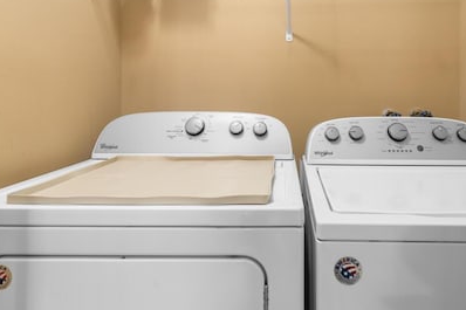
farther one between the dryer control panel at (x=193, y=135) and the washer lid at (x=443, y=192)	dryer control panel
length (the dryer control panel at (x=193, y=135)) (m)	0.63
